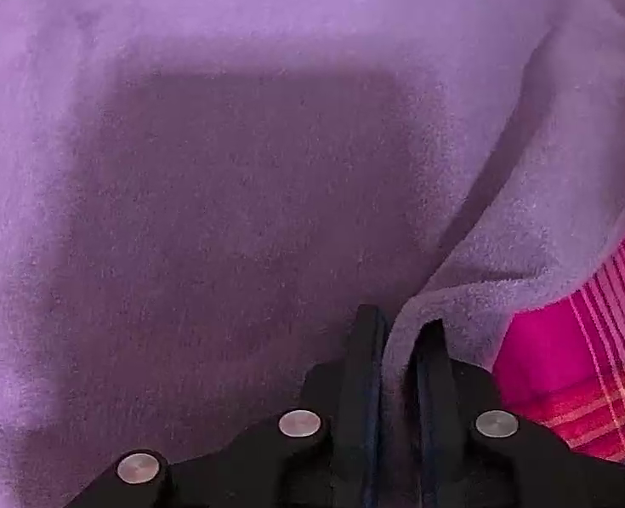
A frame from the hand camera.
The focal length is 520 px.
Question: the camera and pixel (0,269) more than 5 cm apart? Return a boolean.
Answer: true

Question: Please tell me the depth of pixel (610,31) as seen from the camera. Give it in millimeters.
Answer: Approximately 170 mm.

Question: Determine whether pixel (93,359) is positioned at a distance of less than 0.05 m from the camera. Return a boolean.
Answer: false

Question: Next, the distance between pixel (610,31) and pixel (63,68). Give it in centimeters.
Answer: Around 20.2 cm.

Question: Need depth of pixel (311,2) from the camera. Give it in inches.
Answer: Approximately 6.4 in.

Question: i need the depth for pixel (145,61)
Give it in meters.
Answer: Around 0.147 m.

